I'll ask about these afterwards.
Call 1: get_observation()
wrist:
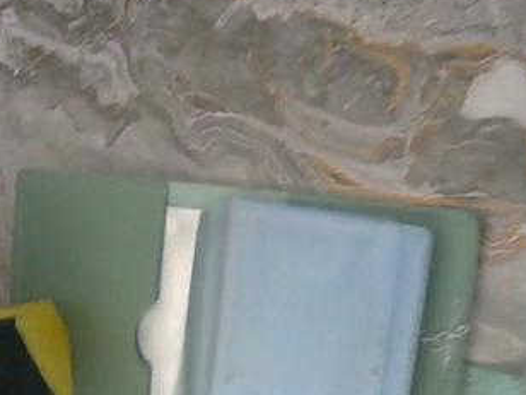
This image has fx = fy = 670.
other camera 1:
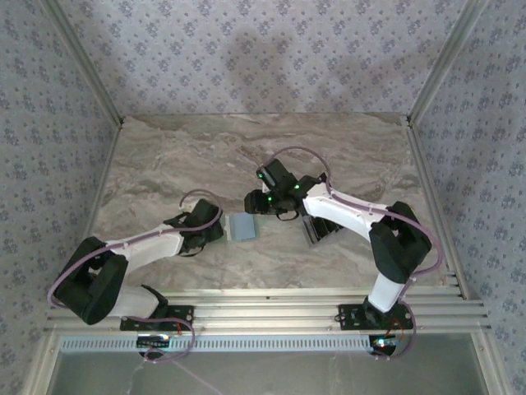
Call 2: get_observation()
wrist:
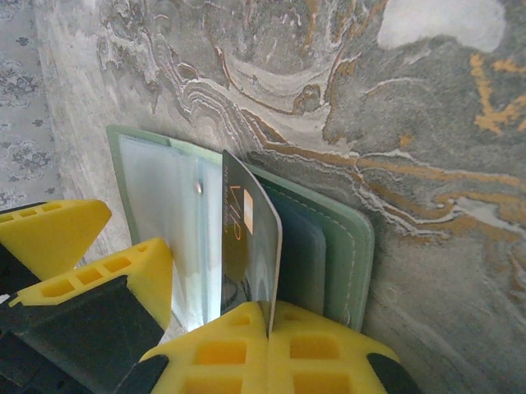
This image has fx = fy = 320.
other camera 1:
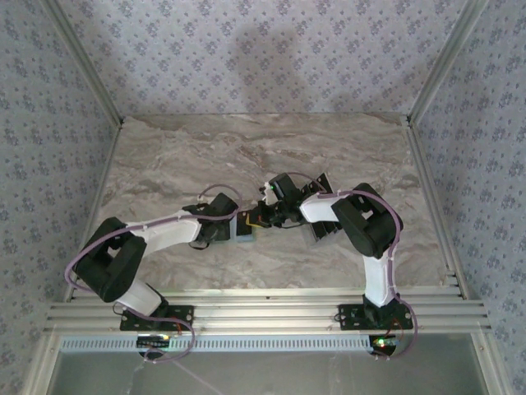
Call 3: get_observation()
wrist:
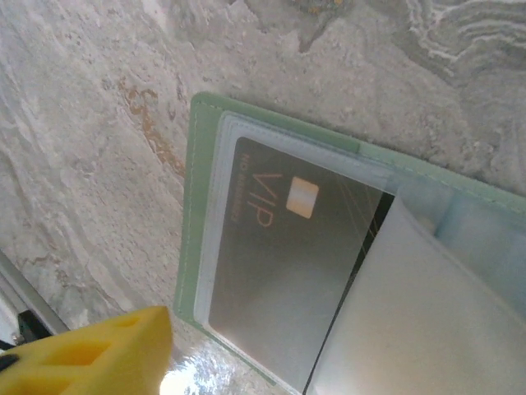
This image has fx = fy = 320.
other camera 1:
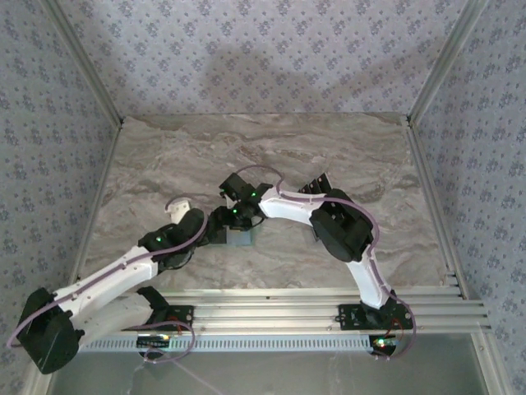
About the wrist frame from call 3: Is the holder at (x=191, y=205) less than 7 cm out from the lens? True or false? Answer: false
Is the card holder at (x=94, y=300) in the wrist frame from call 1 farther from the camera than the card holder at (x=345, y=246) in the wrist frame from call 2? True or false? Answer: true
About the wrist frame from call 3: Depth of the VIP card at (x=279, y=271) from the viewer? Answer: about 11.7 cm
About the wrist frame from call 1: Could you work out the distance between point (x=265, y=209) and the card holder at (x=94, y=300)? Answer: about 7.7 cm
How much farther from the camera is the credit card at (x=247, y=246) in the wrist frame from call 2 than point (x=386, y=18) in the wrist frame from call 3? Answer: 2.5 cm
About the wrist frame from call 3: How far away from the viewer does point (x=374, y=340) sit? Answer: about 8.3 cm
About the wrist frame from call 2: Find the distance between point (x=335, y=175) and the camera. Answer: about 7.8 cm
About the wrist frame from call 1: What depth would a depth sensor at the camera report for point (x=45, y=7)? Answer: about 25.8 cm
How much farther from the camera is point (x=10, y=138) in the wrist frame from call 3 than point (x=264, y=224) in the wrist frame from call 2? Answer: 15.4 cm
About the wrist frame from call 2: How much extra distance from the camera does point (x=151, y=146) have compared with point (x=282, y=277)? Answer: about 5.2 cm
